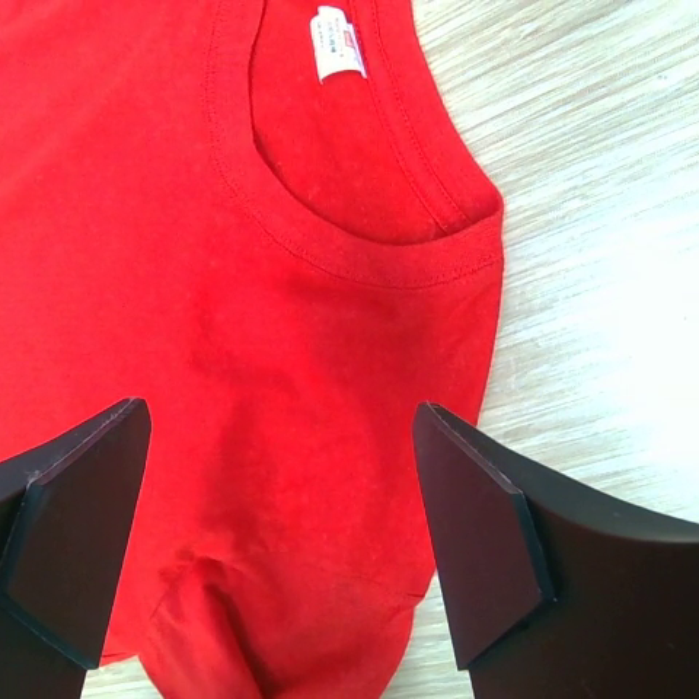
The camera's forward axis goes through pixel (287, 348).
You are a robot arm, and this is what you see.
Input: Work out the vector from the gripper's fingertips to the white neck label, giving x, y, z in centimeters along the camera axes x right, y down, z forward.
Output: (2.2, -15.2, 9.0)
